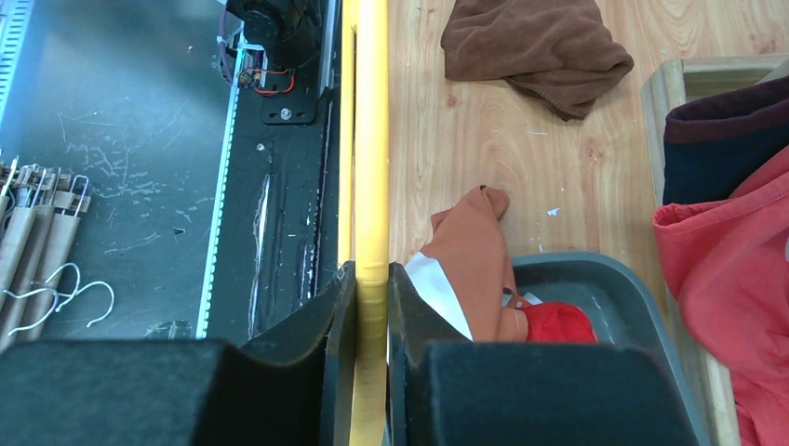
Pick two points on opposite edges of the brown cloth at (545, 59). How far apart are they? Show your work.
True size ≈ 19.6 cm
Edges: (445, 59), (632, 59)
Size in the image = 632 - 445 = 187 px
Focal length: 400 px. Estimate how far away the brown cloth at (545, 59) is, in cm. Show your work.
Depth = focal length · true size / size in the image = 400 · 19.6 / 187 = 41.9 cm
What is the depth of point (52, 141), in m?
0.530
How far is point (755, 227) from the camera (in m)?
0.233
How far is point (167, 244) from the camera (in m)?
0.477
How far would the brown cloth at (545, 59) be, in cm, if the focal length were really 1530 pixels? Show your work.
Depth = focal length · true size / size in the image = 1530 · 19.6 / 187 = 160.4 cm
